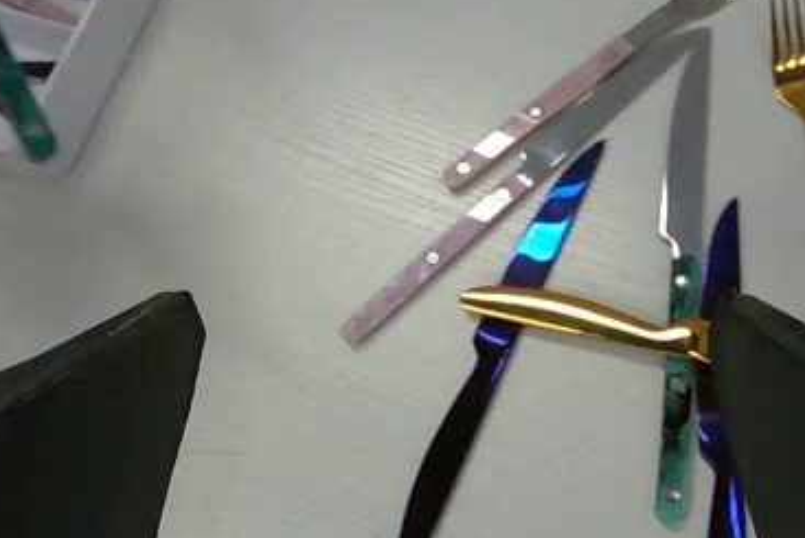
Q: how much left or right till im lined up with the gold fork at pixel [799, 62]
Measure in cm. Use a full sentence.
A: The side-to-side move that centers the gripper on the gold fork at pixel [799, 62] is 16.7 cm right.
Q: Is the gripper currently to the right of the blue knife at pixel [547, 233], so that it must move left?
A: no
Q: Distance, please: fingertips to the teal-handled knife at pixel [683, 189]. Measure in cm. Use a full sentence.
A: Measured at the fingertips, my distance to the teal-handled knife at pixel [683, 189] is 28.1 cm.
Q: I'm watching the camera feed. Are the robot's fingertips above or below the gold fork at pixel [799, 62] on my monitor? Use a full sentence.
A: The robot's fingertips appear below the gold fork at pixel [799, 62] in the picture.
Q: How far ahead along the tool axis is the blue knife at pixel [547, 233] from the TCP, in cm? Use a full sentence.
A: Along the gripper's pointing direction, the blue knife at pixel [547, 233] lies ahead of the fingertips by 17.3 cm.
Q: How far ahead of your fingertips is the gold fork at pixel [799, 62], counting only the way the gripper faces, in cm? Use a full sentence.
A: Along the tool axis, the gold fork at pixel [799, 62] sits beyond the tool tip by 23.8 cm.
